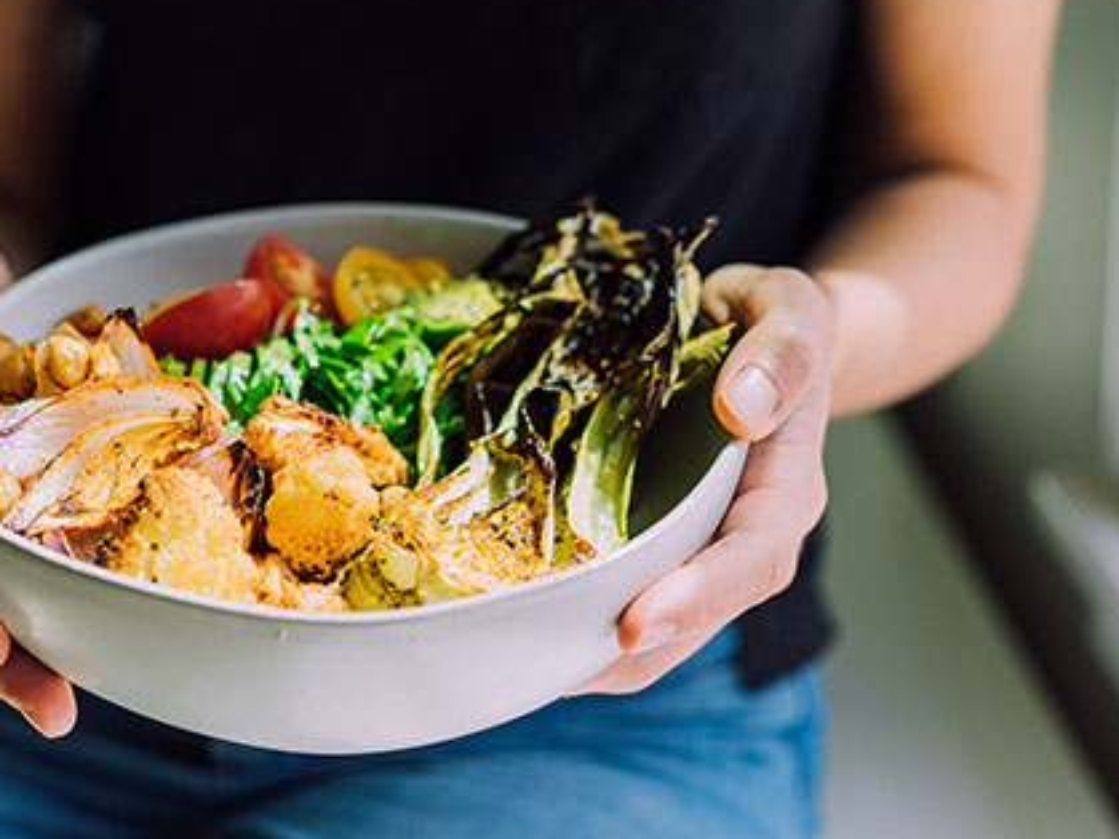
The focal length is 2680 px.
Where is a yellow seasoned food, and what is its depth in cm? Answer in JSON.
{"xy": [319, 482], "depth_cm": 65.2}
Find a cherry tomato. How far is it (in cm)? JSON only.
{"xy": [212, 321], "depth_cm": 74.6}
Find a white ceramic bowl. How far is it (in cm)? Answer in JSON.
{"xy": [308, 645], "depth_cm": 62.3}
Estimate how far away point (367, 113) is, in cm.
93.2
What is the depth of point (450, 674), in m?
0.638
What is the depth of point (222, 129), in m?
0.956
